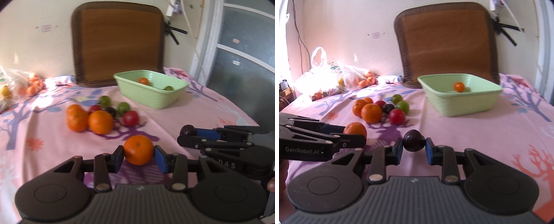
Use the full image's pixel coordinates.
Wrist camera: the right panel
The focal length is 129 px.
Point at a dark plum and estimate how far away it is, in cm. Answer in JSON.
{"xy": [413, 140], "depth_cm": 12.8}
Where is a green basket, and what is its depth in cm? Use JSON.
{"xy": [461, 101], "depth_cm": 21.3}
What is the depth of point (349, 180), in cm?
5.0
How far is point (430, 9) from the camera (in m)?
0.361
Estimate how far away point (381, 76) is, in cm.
53.5
